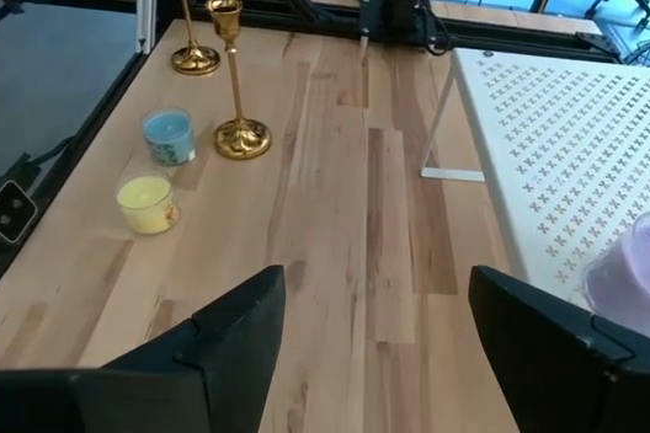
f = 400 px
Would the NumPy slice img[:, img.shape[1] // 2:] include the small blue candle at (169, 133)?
no
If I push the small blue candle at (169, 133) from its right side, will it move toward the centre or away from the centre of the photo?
away from the centre
